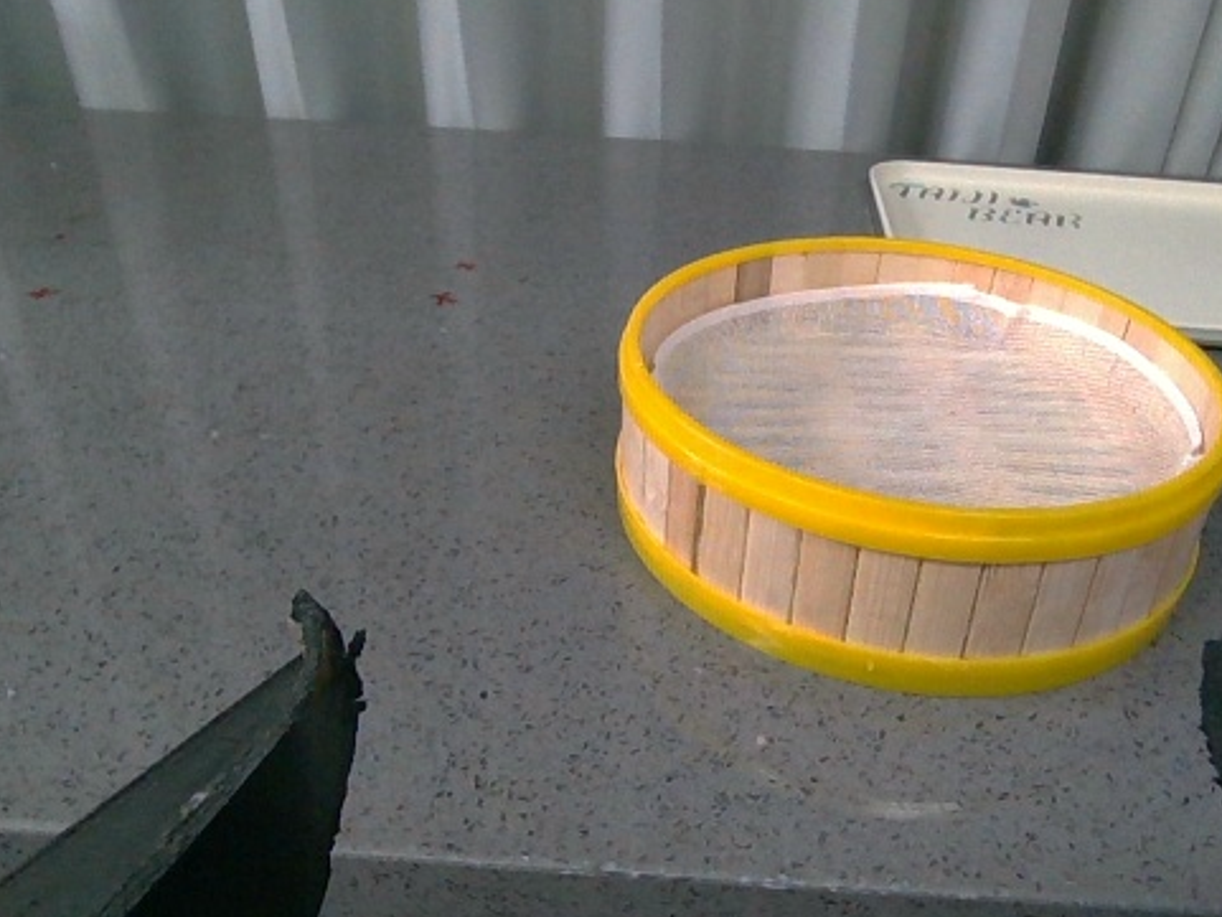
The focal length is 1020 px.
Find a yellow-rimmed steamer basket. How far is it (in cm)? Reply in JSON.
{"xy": [915, 593], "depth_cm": 29.8}
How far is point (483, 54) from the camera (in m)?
0.805
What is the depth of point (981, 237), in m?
0.682
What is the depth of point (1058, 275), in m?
0.443
